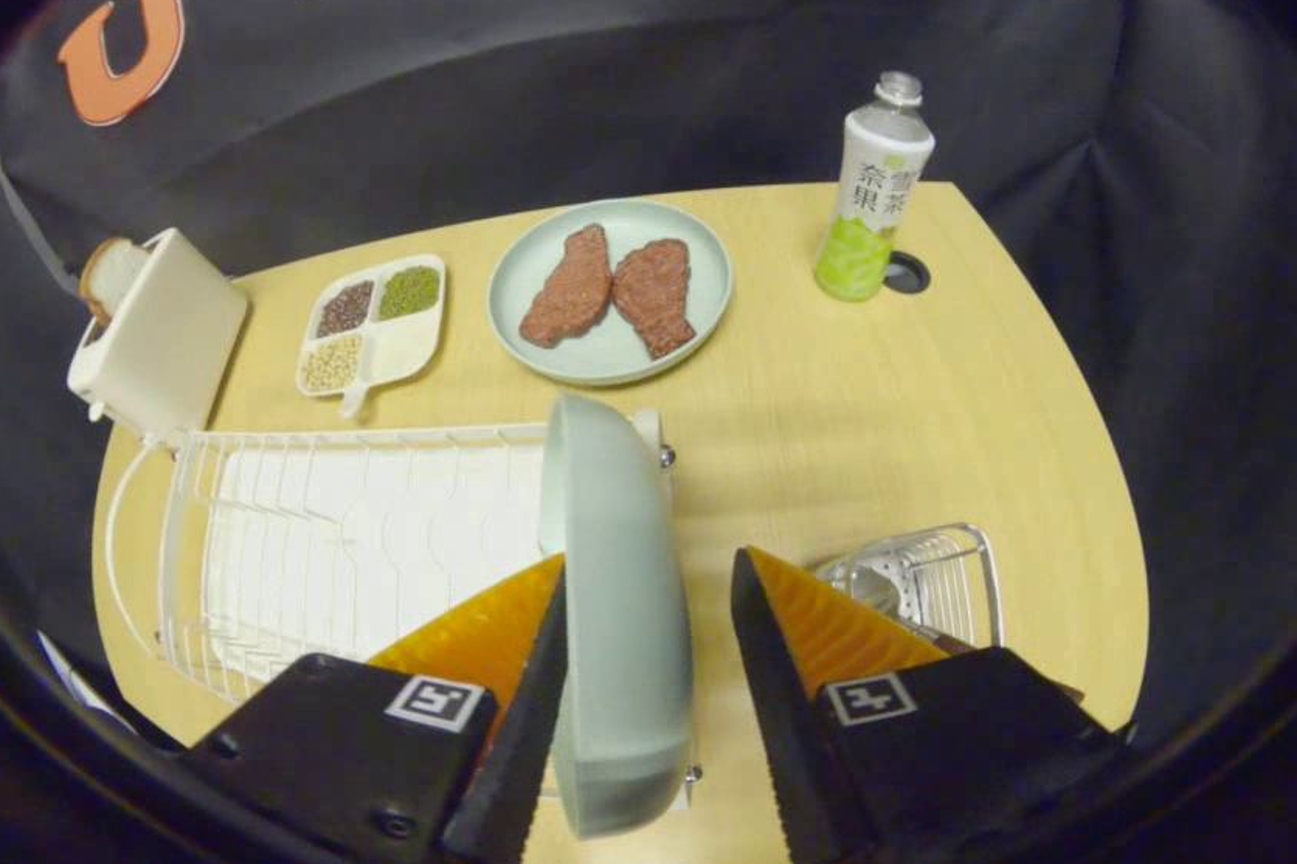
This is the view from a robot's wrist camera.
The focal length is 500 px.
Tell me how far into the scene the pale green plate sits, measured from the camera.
0.382 metres.
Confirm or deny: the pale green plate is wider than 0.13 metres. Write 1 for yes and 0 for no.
1
